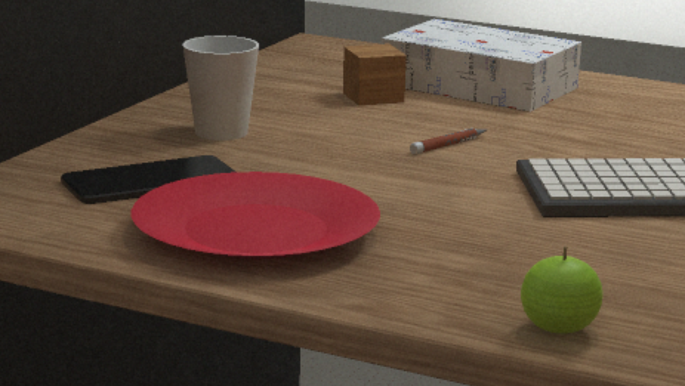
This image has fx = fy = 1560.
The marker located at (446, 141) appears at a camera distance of 1.59 m.
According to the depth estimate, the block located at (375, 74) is 1.73 m from the camera.
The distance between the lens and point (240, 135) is 1.61 m.
